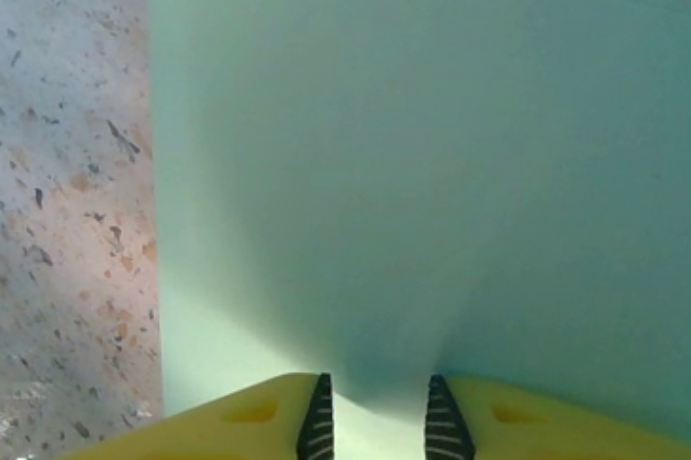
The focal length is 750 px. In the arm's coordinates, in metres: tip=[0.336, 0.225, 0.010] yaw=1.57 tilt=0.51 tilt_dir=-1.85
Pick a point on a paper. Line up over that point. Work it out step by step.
Paper: pixel (676, 211)
Going straight down, the gripper lands at: (393, 397)
Error right in the image ~ 0.030 m
Error up in the image ~ 0.034 m
Image right, in the arm's axes = (cos(yaw), sin(yaw)) = (cos(1.57), sin(1.57)) = (0.001, 1.000)
Image up, in the arm's axes = (-sin(yaw), cos(yaw)) = (-1.000, 0.001)
Move = error right * image right + error up * image up = 0.030 * (0.001, 1.000) + 0.034 * (-1.000, 0.001) = (-0.034, 0.030) m
New position = tip + move = (0.336, 0.225) + (-0.034, 0.030) = (0.302, 0.255) m
Distance to move = sqrt((-0.034)**2 + 0.030**2) = 0.045 m
Lined up before moving (within 0.02 m)? 0.045 >= 0.02, so no
